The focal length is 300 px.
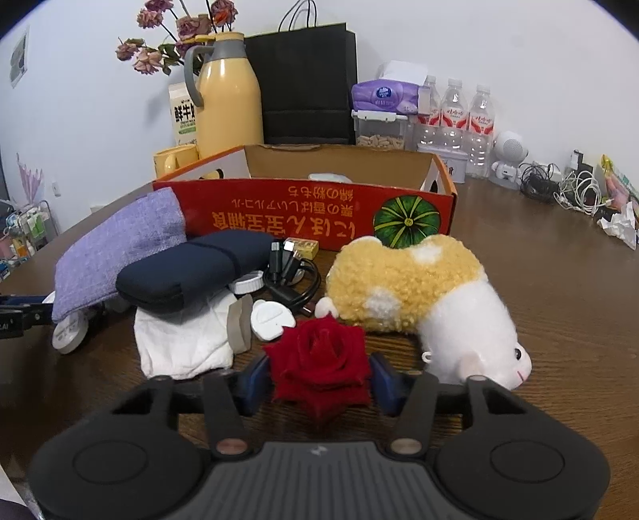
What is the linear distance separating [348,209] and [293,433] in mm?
190

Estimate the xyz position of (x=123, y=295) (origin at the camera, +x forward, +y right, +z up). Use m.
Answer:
(0.175, -0.138, -0.005)

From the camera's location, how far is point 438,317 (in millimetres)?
151

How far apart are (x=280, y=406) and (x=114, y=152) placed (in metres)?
1.22

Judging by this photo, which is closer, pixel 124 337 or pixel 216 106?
pixel 124 337

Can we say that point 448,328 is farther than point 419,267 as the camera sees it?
No

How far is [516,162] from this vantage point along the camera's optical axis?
1.694 feet

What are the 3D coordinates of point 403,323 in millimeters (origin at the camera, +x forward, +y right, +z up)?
(174, 50, -21)

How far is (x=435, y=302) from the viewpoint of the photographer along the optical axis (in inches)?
6.23

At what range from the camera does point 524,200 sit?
479 mm

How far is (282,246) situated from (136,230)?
0.13 metres

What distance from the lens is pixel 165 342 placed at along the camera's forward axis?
16.7cm

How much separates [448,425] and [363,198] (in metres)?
0.19

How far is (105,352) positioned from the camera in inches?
7.00

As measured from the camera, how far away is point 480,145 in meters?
0.54

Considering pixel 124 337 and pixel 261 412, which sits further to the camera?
pixel 124 337

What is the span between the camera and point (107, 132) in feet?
2.68
